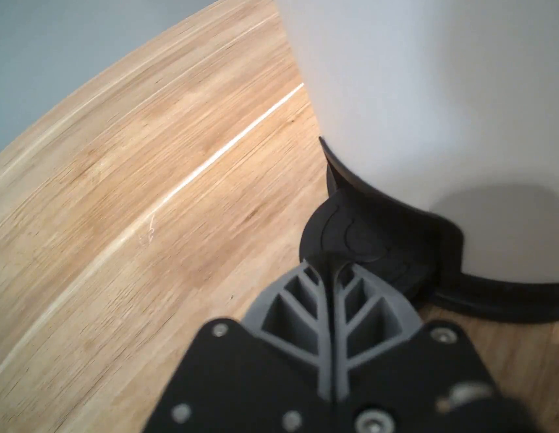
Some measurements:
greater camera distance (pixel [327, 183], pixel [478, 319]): pixel [327, 183]
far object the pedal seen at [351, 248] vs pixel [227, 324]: the pedal seen at [351, 248]
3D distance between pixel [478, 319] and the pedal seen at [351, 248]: 55 mm
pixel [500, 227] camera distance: 79 mm
